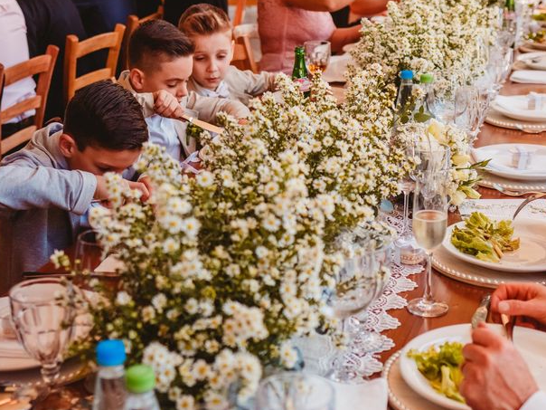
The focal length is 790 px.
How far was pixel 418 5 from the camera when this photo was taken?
270 cm

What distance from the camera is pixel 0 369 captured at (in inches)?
49.1

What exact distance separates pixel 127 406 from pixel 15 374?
1.50ft

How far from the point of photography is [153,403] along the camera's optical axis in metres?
0.89

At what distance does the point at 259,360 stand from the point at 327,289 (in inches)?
7.5

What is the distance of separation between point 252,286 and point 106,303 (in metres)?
0.22

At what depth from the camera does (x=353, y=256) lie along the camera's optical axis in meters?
1.18

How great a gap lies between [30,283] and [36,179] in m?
0.74

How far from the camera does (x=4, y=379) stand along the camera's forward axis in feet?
4.10

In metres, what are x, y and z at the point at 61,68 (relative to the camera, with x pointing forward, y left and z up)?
(3.91, 1.05, 0.68)

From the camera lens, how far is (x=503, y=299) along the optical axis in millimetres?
1449

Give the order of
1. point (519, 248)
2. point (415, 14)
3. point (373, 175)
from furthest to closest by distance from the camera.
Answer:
point (415, 14)
point (519, 248)
point (373, 175)

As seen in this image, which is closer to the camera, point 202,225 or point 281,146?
point 202,225

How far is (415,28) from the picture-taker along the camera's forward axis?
8.49ft

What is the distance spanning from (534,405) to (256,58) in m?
6.70

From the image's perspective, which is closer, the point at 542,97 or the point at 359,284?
the point at 359,284

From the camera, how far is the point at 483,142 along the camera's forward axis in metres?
2.57

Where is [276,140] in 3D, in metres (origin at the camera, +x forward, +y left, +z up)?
(1.57, -0.01, 0.13)

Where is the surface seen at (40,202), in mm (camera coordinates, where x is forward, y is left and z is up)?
(1883, 557, 6)

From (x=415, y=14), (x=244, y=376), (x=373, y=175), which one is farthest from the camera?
(x=415, y=14)

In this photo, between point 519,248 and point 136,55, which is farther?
point 136,55

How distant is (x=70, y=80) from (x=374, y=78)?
67.9 inches

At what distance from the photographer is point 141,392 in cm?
87
